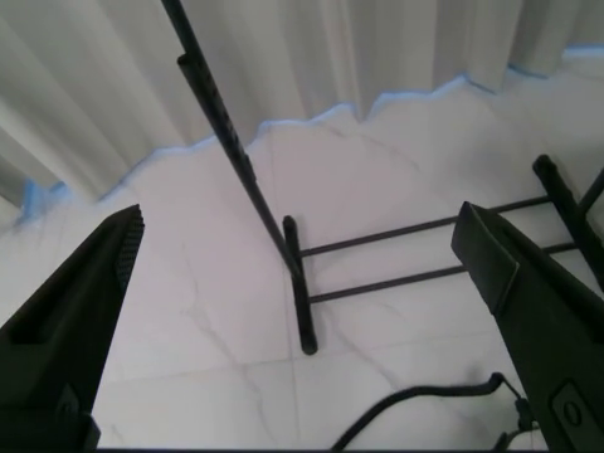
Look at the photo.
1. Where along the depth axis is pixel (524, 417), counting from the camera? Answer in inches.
34.8 inches
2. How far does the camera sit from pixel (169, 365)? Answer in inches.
42.3 inches
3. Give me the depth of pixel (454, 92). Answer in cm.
138.0 centimetres
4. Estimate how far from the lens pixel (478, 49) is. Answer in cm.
133.0 centimetres
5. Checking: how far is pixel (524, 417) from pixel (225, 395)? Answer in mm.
659 millimetres
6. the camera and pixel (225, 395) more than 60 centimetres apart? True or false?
True
